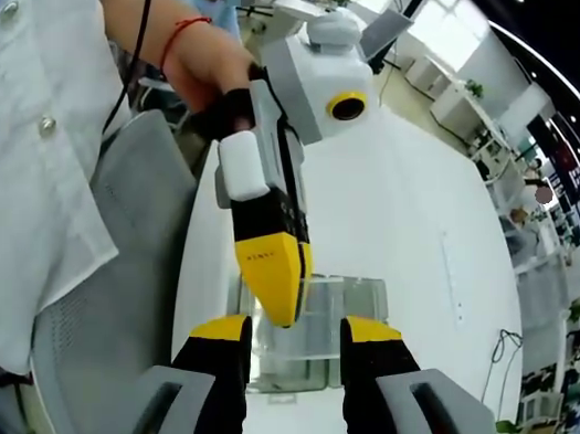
At what distance from the camera does pixel x=383, y=261 appear?
Answer:
41.4 cm
Tell me the distance from the viewpoint to pixel x=315, y=295.
Answer:
31.4 cm
Pixel x=434, y=178 closer than 150 cm to the lens? Answer yes or no.
Answer:
yes
what depth is pixel x=426, y=343 at
Answer:
35.8 cm
How far back from the lens is pixel x=344, y=147?
Answer:
53.4 cm
What is the true 3D distance from pixel x=383, y=336 to pixel x=383, y=261?
Answer:
36.4 cm
